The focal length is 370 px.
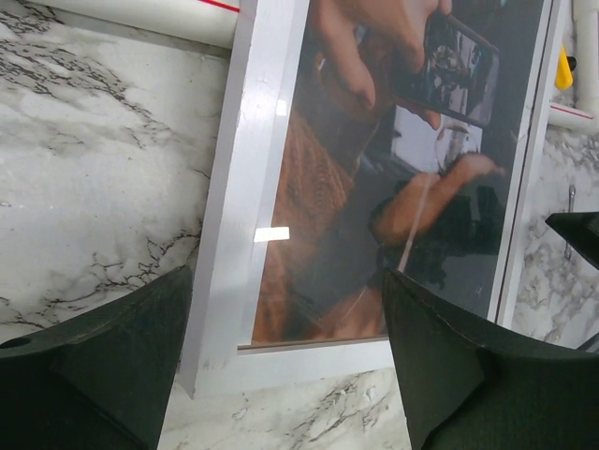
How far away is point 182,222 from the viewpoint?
0.634 feet

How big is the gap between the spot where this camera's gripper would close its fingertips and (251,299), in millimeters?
49

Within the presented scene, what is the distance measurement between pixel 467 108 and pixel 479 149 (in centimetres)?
3.9

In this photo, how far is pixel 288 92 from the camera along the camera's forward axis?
191 millimetres

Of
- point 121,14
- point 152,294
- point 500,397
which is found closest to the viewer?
point 500,397

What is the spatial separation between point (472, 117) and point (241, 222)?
0.228 metres

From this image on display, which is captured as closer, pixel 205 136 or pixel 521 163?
pixel 205 136

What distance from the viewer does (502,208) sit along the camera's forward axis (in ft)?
1.140

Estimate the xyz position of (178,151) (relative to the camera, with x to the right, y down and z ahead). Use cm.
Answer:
(-6.5, -4.1, 19.2)

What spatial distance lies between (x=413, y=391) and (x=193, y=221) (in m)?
0.137

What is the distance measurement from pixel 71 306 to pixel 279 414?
13.9 centimetres

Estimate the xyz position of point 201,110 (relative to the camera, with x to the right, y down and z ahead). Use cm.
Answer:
(-5.5, -6.5, 19.9)

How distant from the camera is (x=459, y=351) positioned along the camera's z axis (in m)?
0.077

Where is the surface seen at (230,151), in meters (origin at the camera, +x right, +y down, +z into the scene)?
(-0.033, -0.036, 0.170)

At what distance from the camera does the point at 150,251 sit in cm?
18.4

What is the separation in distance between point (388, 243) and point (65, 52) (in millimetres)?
208

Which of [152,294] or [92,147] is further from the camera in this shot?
[92,147]

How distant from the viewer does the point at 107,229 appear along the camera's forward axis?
17.2 centimetres

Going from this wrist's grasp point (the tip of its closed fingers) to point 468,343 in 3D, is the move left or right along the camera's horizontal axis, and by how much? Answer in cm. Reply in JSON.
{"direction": "right", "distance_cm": 4.0}

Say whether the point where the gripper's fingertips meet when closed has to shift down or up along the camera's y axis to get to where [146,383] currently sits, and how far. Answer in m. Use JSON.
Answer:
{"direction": "down", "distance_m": 0.026}

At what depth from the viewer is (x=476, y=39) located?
293 mm

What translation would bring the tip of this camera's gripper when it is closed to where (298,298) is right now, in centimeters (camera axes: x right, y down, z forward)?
(0.4, 2.1, 6.1)

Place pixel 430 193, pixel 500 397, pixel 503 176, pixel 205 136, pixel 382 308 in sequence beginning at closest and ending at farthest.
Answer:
pixel 500 397
pixel 205 136
pixel 382 308
pixel 430 193
pixel 503 176

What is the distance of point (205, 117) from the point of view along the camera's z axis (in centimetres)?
20.0

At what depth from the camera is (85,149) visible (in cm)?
16.6

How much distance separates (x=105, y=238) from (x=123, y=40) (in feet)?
0.313

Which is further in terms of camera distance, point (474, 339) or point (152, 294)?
point (152, 294)
